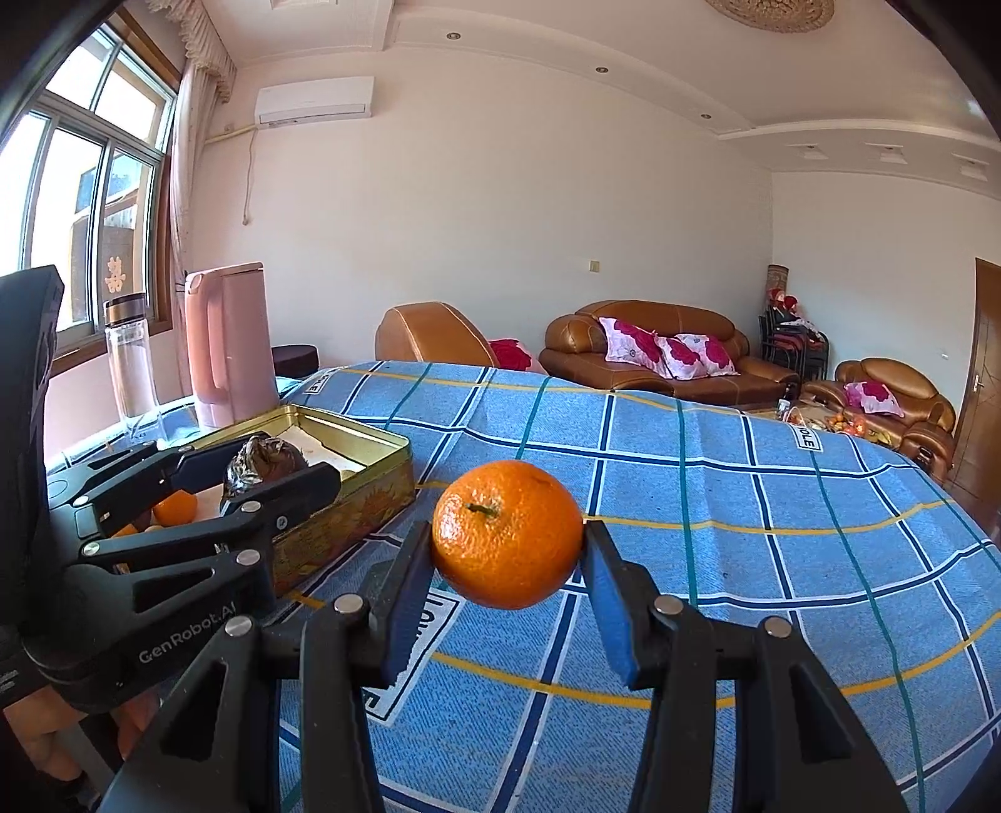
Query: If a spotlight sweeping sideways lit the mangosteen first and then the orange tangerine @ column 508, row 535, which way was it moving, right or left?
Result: Right
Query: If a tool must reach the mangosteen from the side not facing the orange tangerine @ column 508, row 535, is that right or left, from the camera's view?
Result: Left
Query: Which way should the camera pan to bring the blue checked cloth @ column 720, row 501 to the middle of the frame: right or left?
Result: Right
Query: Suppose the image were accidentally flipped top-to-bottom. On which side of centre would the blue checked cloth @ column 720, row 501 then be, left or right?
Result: Right
